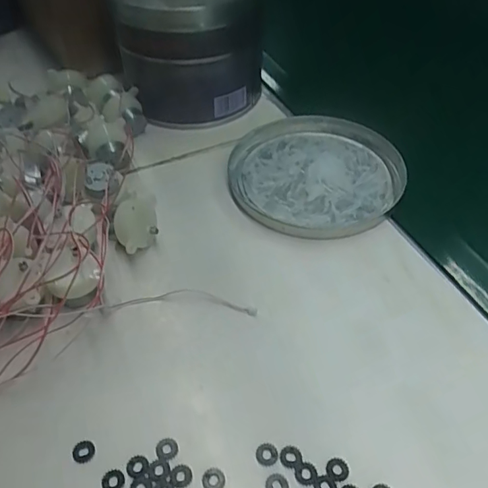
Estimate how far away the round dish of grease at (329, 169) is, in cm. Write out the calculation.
Opposite edges: (227, 177), (408, 177)
Physical size ≈ 13.9 cm
Size in pixels = 408 − 227 = 181 px
Focal length ≈ 500 px
Distance = focal length × physical size / size in pixels = 500 × 13.9 / 181 = 38.4 cm
